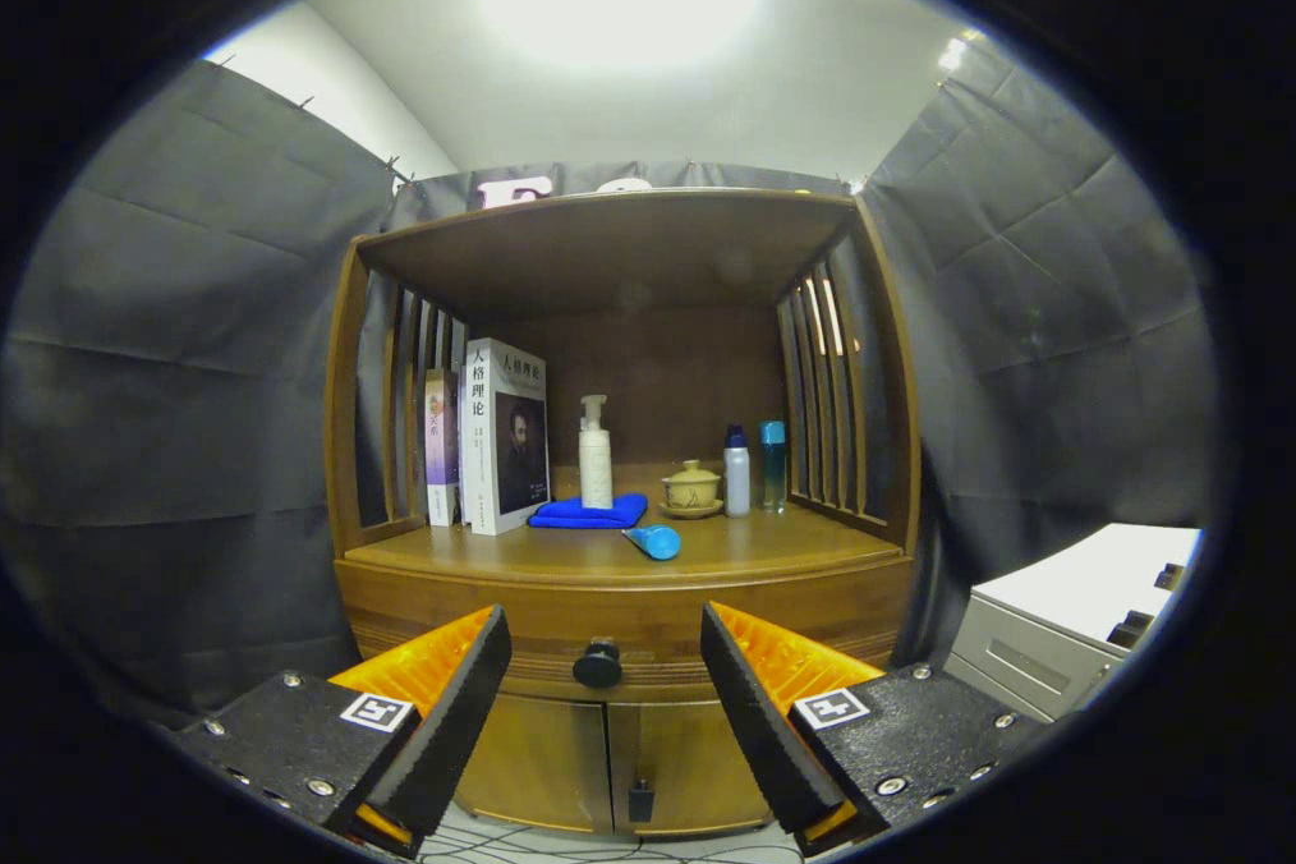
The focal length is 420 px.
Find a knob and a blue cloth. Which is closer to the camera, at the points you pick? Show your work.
Knob: pixel (598, 670), depth ~ 25.2 cm
Blue cloth: pixel (559, 514), depth ~ 52.4 cm
Depths: 25.2 < 52.4
Closer: knob
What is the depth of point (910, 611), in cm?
89.3
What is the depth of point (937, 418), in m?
0.905
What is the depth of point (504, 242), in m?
0.406
